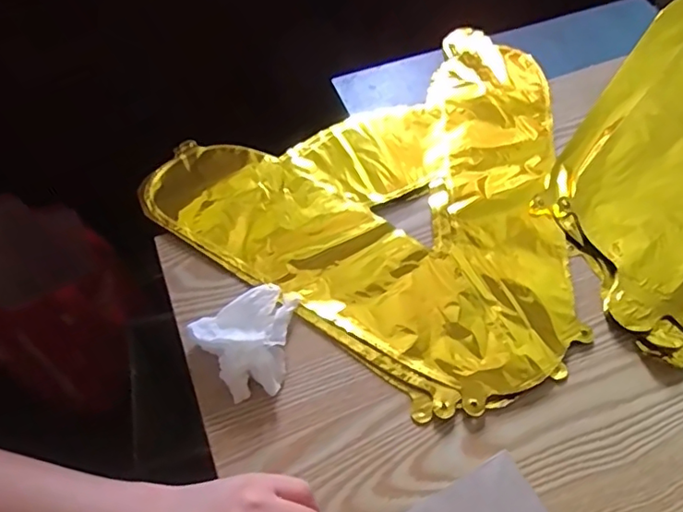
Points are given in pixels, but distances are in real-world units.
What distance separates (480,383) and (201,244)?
0.25 m

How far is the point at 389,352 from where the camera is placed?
423 millimetres

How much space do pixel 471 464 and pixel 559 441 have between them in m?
0.07

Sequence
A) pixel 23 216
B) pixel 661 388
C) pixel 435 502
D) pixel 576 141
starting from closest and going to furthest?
pixel 435 502, pixel 661 388, pixel 576 141, pixel 23 216

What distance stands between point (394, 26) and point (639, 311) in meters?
0.84

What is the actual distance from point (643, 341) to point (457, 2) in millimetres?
895

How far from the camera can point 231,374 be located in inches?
15.95

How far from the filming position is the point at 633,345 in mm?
425

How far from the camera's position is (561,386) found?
0.41m

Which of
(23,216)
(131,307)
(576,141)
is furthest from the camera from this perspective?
(23,216)

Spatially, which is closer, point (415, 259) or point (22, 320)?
point (415, 259)

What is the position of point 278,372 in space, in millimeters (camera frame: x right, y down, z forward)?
(-45, 84, 407)

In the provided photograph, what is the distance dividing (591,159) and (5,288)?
87.8cm

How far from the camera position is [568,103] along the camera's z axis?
0.56 m

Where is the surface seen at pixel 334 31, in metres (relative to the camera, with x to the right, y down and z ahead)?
(-0.012, -0.418, 1.067)

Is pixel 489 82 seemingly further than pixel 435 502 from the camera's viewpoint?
Yes

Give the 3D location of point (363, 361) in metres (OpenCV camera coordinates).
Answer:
(0.017, 0.080, 0.426)

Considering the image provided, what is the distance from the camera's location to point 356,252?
0.47 meters

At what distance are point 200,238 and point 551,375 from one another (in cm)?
30.2

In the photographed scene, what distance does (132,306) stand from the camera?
914 millimetres

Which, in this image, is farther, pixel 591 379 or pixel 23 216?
pixel 23 216

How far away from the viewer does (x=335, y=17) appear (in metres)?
1.04

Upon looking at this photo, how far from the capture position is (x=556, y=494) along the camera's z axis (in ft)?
1.21
